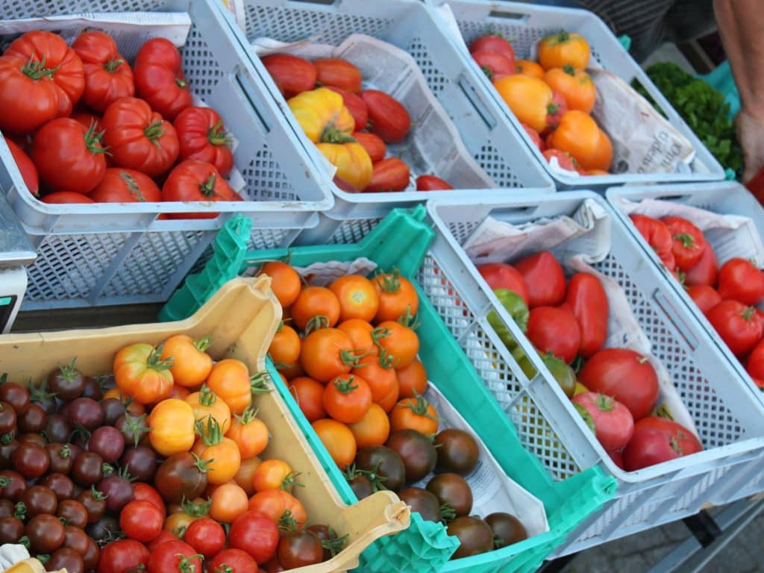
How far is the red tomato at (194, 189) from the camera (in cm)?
231.1
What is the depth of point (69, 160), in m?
2.102
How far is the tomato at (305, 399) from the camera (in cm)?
221.9
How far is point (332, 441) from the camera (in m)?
2.121
